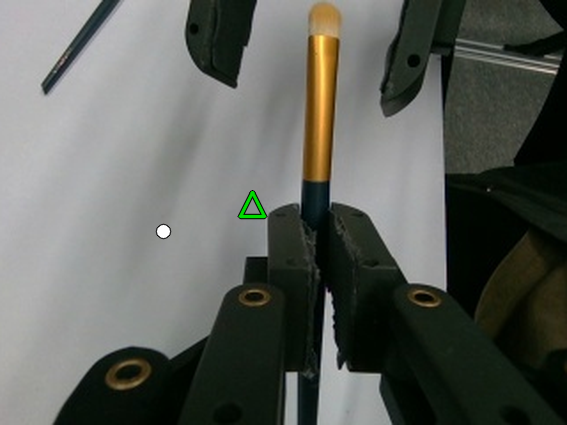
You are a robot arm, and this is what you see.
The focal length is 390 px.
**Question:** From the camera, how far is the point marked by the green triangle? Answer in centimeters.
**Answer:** 21.7

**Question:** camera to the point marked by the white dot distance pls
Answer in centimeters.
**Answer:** 20.7

